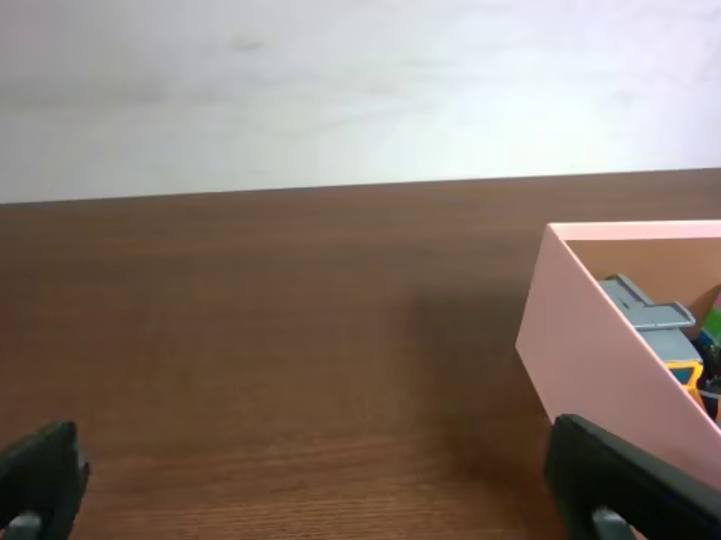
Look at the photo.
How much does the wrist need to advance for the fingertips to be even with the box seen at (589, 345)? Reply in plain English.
Approx. 14.3 centimetres.

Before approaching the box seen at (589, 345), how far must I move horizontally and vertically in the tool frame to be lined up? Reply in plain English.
To line the gripper up with the box seen at (589, 345) in its own frame, it should move 14.2 centimetres to the right and 7.6 centimetres down.

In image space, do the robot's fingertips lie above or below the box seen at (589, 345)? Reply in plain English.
The robot's fingertips appear below the box seen at (589, 345) in the image.

